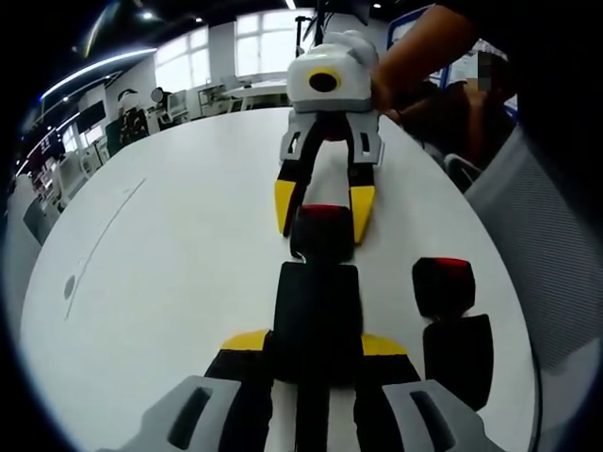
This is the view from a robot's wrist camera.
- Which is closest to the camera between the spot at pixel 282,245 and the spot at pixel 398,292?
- The spot at pixel 398,292
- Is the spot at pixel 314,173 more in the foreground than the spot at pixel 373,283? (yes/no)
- No
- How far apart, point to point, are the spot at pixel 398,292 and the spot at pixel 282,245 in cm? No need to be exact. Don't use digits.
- Eleven centimetres
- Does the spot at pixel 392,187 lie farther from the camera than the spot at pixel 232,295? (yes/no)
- Yes
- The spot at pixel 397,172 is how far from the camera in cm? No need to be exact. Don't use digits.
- Twenty-seven centimetres
